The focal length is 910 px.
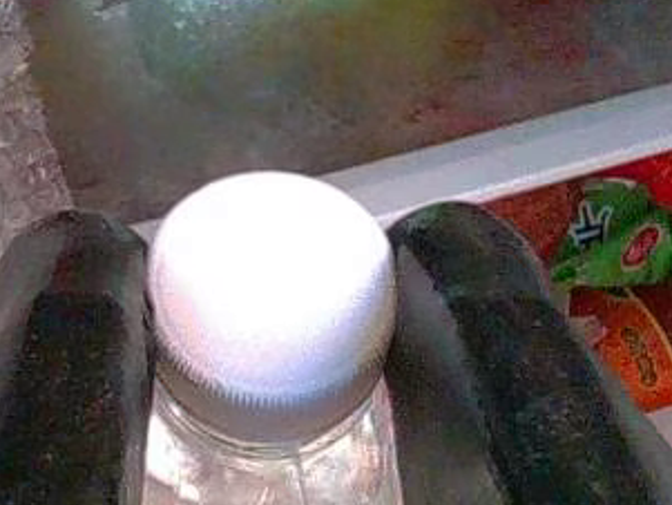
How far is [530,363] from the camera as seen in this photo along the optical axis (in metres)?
0.071

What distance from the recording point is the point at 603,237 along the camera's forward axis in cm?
56.0

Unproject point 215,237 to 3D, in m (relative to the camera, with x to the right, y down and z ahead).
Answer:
(-0.012, -0.002, 0.091)

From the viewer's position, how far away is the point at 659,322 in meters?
0.593

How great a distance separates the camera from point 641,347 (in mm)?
585

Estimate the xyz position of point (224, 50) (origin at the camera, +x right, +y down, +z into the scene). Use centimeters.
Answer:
(-6.2, -11.3, 49.6)

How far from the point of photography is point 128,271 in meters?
0.083

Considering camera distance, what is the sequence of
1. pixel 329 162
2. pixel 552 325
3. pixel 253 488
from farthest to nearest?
pixel 329 162
pixel 253 488
pixel 552 325

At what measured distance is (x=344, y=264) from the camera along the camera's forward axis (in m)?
0.092

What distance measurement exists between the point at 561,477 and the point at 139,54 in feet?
1.507

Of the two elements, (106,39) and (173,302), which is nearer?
(173,302)

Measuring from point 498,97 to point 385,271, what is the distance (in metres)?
0.408

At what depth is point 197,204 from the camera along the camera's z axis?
0.093 m

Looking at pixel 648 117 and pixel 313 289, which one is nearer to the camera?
pixel 313 289

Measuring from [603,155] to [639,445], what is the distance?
404 millimetres

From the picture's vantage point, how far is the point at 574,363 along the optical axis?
72 mm

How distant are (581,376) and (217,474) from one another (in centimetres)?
4.7

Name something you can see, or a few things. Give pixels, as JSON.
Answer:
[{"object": "small clear bottle", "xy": [264, 445]}]
